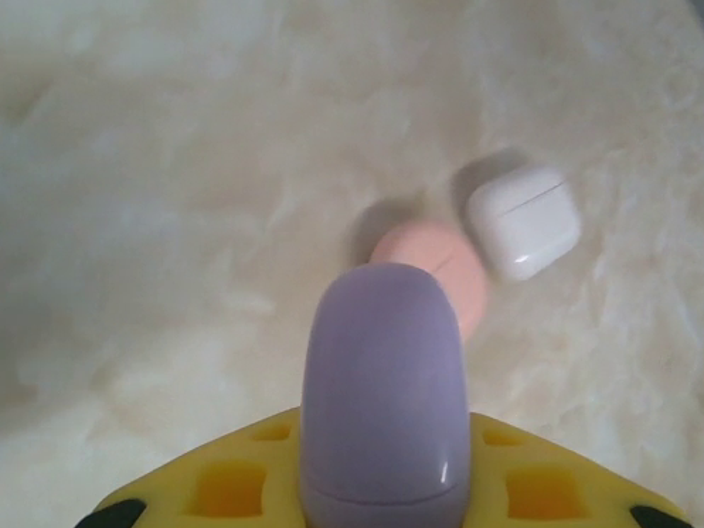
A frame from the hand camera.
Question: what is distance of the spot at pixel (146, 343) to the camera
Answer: roughly 163 millimetres

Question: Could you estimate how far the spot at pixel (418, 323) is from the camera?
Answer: roughly 68 millimetres

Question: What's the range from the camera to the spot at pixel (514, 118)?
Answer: roughly 276 millimetres

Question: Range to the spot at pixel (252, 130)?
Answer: roughly 197 millimetres

